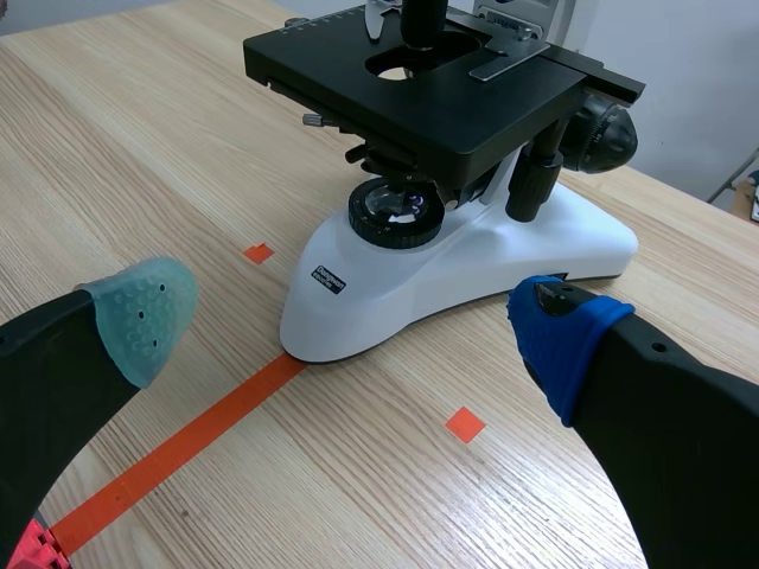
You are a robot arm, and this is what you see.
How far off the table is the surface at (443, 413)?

Its height is 0 inches.

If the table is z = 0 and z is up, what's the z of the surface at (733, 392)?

It's 9 inches up.

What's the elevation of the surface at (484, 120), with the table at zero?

Its height is 7 inches.

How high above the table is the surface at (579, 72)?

Its height is 7 inches.

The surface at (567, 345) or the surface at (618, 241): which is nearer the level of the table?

The surface at (618, 241) is lower.

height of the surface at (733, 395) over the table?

Its height is 9 inches.

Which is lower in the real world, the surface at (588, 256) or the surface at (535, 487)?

It's the surface at (535, 487).

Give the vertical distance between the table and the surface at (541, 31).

It's 8 inches up.

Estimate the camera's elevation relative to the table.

It's 11 inches up.

